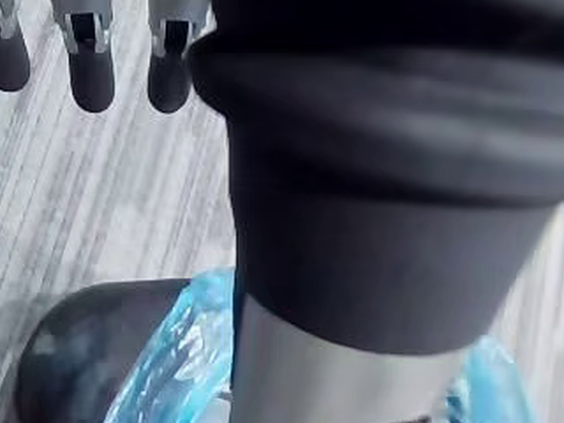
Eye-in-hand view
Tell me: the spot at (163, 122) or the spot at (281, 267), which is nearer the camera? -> spot at (281, 267)
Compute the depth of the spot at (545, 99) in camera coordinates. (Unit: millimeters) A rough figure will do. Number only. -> 63
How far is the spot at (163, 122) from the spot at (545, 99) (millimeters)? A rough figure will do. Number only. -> 464
